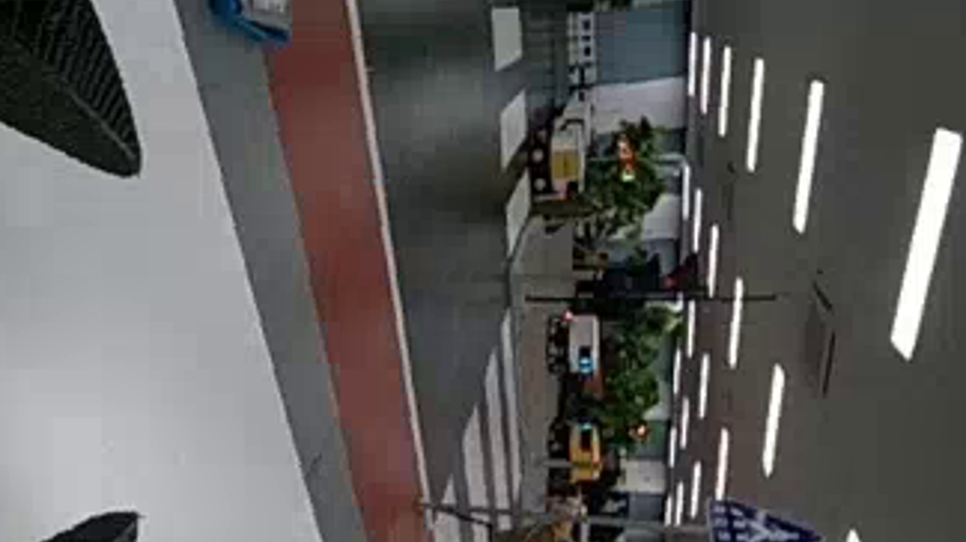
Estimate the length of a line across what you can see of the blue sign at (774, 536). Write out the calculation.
Actual span: about 48.8 cm
Edges: (711, 536), (821, 536)
Span in the image = 821 - 711 = 110 px
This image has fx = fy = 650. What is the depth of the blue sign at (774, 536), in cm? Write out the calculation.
Distance from the camera = focal length * actual span / span in the image = 650 * 48.8 / 110 = 288.4 cm
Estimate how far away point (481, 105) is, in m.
5.202
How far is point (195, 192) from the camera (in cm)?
40.9
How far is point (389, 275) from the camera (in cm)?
325.7
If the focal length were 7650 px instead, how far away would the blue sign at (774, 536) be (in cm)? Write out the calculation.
Distance from the camera = focal length * actual span / span in the image = 7650 * 48.8 / 110 = 3393.8 cm
